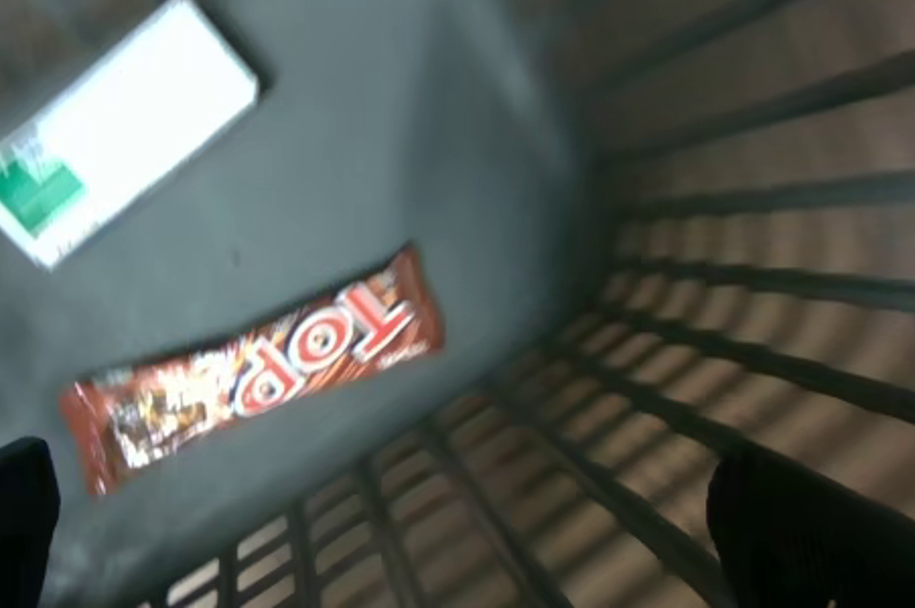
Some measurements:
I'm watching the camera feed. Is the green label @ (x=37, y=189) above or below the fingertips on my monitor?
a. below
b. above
b
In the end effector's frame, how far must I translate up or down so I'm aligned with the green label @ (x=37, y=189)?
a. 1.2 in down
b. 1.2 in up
a
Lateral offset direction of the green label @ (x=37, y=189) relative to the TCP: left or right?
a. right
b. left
b
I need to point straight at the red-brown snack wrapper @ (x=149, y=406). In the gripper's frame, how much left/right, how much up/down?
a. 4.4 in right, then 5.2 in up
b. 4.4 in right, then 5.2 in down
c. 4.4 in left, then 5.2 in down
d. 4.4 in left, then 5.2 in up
c
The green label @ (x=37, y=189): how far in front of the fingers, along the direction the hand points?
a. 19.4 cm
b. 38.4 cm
a
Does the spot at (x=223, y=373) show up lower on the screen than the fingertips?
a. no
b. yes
a
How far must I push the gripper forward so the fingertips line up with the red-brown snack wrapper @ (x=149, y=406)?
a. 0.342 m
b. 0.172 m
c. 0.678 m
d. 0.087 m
b
